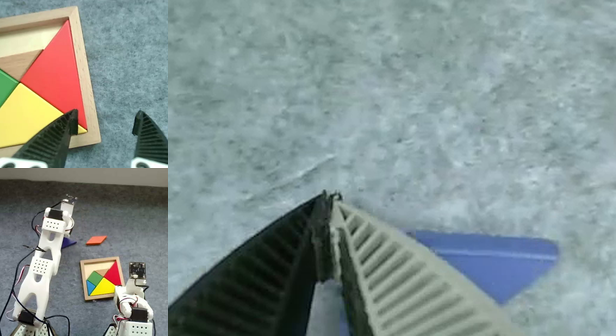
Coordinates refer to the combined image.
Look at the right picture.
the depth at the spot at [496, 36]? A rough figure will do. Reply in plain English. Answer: Seen from the camera, the spot at [496, 36] lies at a depth of 5 inches.
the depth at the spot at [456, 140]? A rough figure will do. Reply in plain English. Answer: Seen from the camera, the spot at [456, 140] lies at a depth of 5 inches.
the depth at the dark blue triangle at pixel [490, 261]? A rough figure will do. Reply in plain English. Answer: Seen from the camera, the dark blue triangle at pixel [490, 261] lies at a depth of 5 inches.
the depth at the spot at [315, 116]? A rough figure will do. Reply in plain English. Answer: Seen from the camera, the spot at [315, 116] lies at a depth of 5 inches.
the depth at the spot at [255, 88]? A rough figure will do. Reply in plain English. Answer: Seen from the camera, the spot at [255, 88] lies at a depth of 5 inches.
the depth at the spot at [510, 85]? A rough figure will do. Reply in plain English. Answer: Seen from the camera, the spot at [510, 85] lies at a depth of 5 inches.
